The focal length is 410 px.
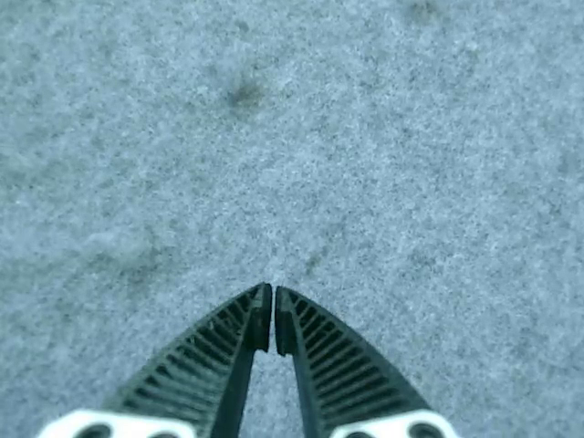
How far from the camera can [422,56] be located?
7.54 inches

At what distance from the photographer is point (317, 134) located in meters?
0.176

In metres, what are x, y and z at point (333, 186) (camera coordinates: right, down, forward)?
(0.013, -0.014, 0.168)

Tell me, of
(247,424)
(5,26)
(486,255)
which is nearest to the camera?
(247,424)

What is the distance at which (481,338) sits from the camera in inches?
5.98

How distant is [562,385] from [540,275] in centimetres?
4.0

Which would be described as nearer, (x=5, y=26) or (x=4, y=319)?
(x=4, y=319)

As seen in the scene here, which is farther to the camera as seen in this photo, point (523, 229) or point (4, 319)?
point (523, 229)

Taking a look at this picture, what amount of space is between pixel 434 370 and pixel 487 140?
3.90 inches

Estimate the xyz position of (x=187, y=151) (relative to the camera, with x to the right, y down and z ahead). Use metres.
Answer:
(-0.047, -0.028, 0.170)

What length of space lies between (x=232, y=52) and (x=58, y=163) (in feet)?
0.286

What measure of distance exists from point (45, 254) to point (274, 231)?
0.085 meters

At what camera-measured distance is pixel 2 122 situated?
170 millimetres

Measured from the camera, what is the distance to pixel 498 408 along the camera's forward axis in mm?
144

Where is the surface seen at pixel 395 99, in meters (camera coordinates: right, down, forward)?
(0.042, -0.054, 0.183)

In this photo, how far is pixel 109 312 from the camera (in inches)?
5.84

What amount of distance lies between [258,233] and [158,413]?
8.9cm

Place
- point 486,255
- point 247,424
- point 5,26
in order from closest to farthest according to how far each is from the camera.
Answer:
point 247,424 < point 486,255 < point 5,26

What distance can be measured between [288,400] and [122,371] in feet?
0.191

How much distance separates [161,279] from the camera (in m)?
0.153

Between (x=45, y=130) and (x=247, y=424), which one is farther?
(x=45, y=130)

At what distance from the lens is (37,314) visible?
5.78 inches

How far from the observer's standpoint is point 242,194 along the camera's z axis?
0.542ft
